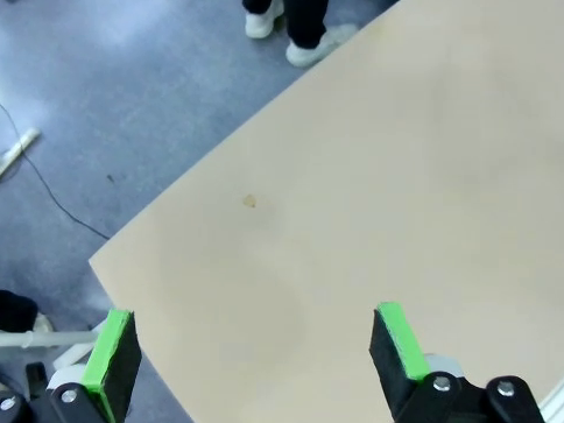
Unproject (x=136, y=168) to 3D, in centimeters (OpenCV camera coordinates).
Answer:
(-59.3, -17.6, 165.8)

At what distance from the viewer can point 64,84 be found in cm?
184.7

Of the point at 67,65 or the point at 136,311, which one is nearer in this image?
the point at 136,311

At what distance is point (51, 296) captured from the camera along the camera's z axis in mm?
1595

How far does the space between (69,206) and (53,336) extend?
63.2 cm

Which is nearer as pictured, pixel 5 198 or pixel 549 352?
pixel 549 352

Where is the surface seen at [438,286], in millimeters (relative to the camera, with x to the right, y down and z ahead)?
(210, 100, 534)

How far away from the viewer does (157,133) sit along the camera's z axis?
5.512 ft

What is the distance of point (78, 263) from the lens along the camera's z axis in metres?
1.605

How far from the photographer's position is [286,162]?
0.605 meters

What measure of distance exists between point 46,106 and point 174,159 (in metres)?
0.832

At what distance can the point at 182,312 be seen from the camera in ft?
1.892

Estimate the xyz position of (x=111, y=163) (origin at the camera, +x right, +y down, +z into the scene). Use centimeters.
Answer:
(-72.2, -20.1, 168.6)

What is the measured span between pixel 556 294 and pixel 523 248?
0.276ft

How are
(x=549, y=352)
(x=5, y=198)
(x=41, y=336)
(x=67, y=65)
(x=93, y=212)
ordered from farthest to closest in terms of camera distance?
1. (x=67, y=65)
2. (x=5, y=198)
3. (x=93, y=212)
4. (x=41, y=336)
5. (x=549, y=352)

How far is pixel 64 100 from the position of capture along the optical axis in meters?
1.821

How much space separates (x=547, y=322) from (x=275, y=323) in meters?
0.384

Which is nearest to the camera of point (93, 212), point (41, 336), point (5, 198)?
point (41, 336)

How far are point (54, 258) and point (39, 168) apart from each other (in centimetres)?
45.4

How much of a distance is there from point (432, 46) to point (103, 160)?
148.2cm

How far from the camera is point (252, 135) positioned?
62.3 cm

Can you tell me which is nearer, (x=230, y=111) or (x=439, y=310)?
(x=439, y=310)

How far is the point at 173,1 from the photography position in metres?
1.851
